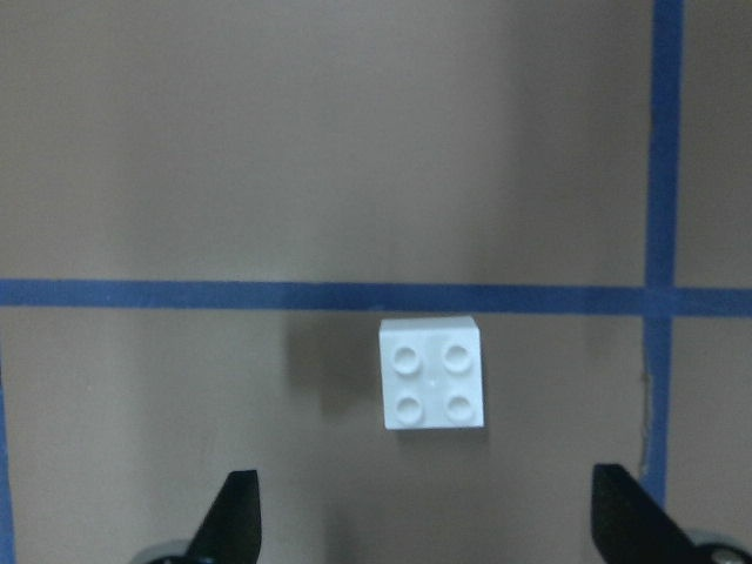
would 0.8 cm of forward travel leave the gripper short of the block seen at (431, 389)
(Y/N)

Y

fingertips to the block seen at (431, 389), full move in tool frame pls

right: 0.5 cm / up: 2.1 cm / forward: 2.0 cm

